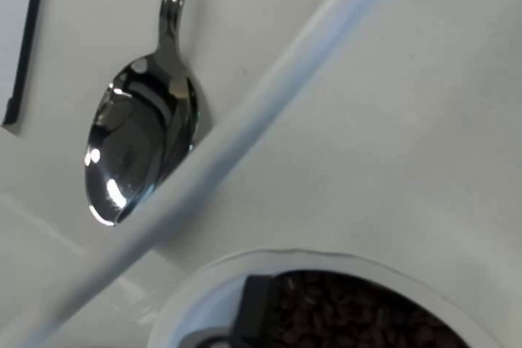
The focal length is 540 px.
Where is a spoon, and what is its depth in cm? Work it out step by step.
Position in the image: (140, 131)
Endpoints: (113, 78), (200, 126)
Apparent size = √((200 - 113)² + (126 - 78)²) = 99 px
Physical size ≈ 4.1 cm
Distance from the camera = focal length × physical size / apparent size = 540 × 4.1 / 99 = 22.4 cm
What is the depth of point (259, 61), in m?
0.213
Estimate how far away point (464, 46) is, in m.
0.186
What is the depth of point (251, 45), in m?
0.212
